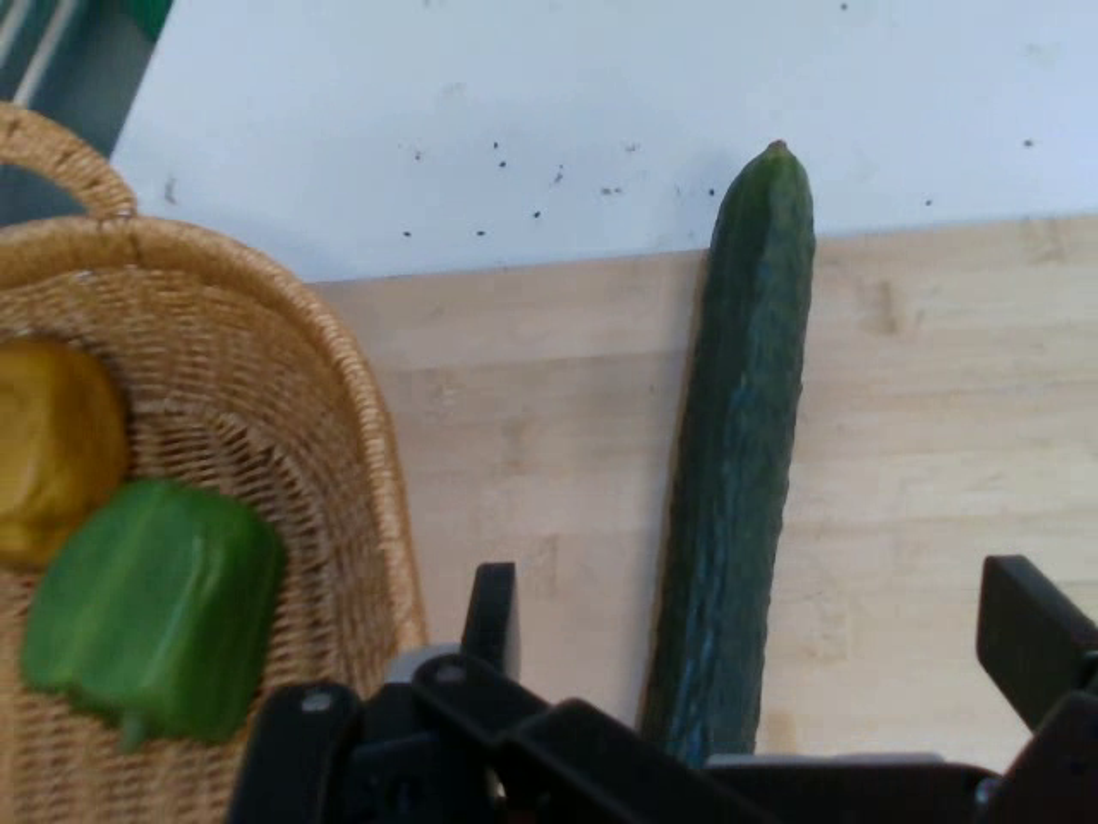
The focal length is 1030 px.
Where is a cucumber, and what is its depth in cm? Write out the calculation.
Location: (740, 466)
Edge pixels: (677, 447), (789, 462)
Size in pixels = √((789 − 677)² + (462 − 447)²) = 113 px
True size ≈ 3.8 cm
Distance from the camera = focal length × true size / size in pixels = 1030 × 3.8 / 113 = 34.6 cm
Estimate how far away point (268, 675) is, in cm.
37.2
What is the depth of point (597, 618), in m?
0.369
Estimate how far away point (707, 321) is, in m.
0.374
